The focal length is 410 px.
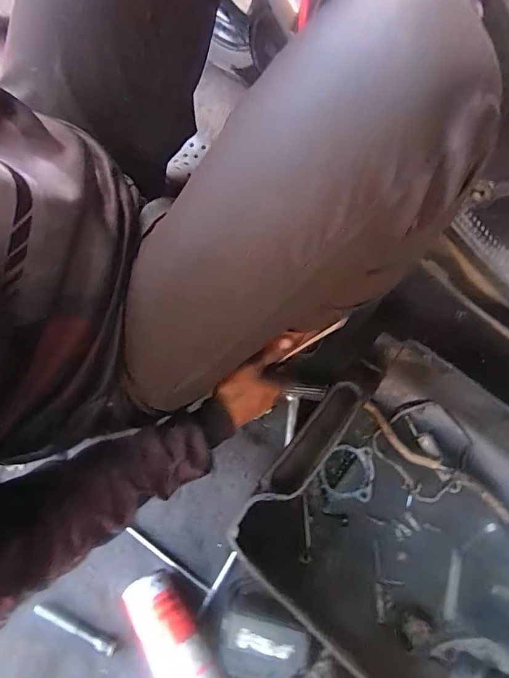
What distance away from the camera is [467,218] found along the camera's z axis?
40.2 centimetres

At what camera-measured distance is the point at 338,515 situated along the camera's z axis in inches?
23.95

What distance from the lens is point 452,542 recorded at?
58.8cm

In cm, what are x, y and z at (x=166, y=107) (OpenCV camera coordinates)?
(-10.0, -26.4, 48.0)

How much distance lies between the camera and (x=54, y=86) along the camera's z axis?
1.472 ft

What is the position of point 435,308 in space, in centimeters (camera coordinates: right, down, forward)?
(30.3, -5.0, 67.9)

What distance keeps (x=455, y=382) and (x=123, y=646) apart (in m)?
0.59

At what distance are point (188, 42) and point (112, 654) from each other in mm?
775

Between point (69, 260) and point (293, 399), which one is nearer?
point (69, 260)

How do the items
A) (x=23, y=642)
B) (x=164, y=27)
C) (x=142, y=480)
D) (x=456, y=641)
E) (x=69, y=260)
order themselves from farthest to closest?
(x=23, y=642), (x=456, y=641), (x=164, y=27), (x=142, y=480), (x=69, y=260)

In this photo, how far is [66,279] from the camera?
0.31m

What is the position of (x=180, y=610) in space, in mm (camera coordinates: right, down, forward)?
(-99, 369, 554)

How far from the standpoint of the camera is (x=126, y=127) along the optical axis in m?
0.48

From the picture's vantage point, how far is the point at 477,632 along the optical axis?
51.5cm

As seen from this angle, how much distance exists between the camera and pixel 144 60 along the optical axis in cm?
44.9

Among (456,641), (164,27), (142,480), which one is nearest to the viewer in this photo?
(142,480)

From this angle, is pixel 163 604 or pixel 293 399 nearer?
pixel 163 604

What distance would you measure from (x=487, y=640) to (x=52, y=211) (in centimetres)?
67.3

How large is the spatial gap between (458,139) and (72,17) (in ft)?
1.31

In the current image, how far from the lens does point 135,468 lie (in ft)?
1.28

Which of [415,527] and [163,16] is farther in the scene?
[415,527]

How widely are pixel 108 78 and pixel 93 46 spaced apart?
0.03 m

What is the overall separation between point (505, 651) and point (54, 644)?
0.61 metres
